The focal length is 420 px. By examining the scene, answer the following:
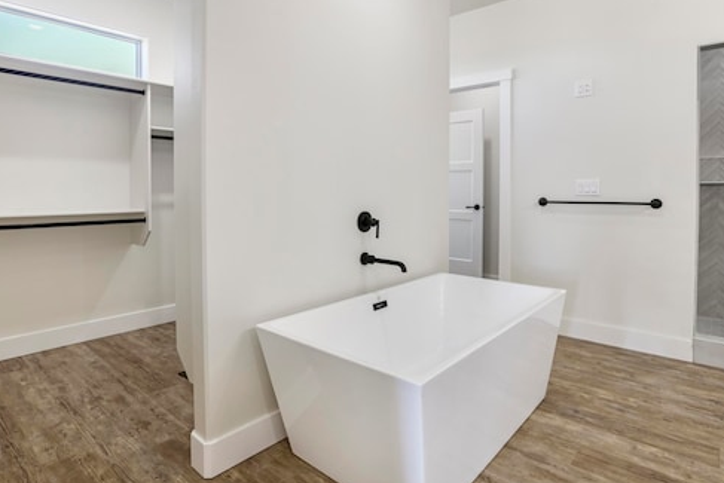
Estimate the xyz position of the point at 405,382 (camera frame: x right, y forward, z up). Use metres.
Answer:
(0.12, 1.24, -0.40)

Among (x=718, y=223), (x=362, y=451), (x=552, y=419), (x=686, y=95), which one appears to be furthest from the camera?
(x=718, y=223)

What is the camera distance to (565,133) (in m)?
3.22

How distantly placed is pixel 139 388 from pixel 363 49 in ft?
7.45

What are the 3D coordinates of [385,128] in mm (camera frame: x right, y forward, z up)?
(137, 2426, 663)

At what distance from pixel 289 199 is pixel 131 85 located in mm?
1958

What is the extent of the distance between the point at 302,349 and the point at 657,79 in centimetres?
296

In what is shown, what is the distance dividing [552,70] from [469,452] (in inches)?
114

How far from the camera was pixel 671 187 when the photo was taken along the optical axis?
281cm

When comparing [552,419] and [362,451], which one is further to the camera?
[552,419]

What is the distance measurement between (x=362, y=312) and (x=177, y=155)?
4.51 feet

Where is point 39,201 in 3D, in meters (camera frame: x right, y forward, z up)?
(-2.22, 2.91, 0.28)

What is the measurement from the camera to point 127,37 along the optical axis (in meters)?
3.32

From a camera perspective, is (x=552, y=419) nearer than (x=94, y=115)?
Yes

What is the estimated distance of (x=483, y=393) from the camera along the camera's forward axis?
5.23 feet

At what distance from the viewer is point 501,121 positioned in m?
3.53

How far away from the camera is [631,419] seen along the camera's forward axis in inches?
82.9

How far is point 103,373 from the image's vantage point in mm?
2663

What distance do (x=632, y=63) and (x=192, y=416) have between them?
11.6 feet

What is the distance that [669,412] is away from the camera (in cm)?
218

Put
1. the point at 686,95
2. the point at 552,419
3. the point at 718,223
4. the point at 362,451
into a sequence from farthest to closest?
the point at 718,223 → the point at 686,95 → the point at 552,419 → the point at 362,451

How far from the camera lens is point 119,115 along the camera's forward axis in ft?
10.6

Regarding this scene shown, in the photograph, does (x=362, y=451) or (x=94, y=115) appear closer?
(x=362, y=451)
